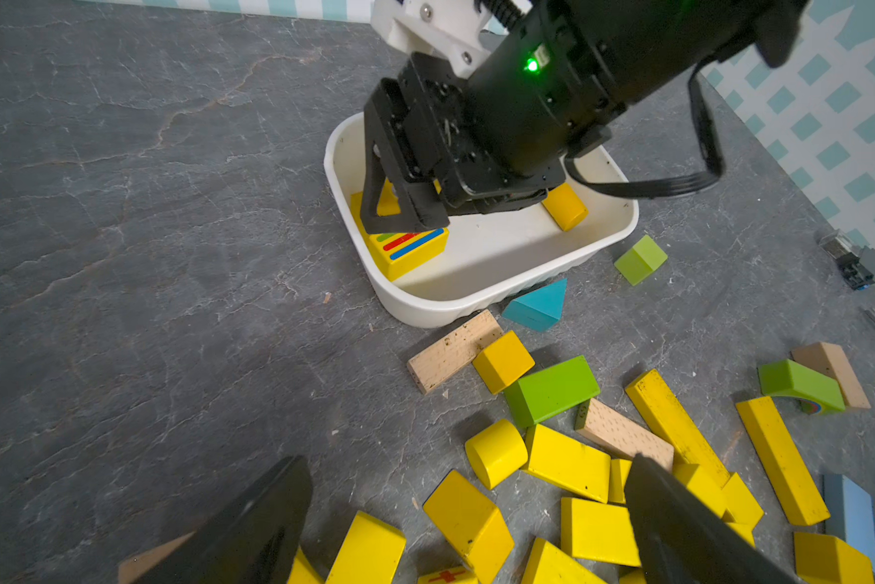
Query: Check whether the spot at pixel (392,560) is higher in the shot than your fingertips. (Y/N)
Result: N
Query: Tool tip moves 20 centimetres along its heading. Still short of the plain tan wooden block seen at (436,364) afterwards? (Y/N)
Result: N
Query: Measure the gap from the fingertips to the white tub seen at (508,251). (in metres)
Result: 0.233 metres
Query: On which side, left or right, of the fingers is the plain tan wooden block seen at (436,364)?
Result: left
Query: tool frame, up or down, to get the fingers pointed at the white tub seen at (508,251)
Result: down
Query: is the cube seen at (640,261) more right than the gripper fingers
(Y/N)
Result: Y
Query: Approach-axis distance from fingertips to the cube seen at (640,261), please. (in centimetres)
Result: 23.4 centimetres
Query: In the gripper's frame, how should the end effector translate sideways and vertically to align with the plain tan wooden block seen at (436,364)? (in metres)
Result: left 0.020 metres; down 0.062 metres
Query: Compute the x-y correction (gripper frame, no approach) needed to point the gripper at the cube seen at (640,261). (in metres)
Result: right 0.169 metres; down 0.034 metres
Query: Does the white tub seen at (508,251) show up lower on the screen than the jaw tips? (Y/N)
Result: N
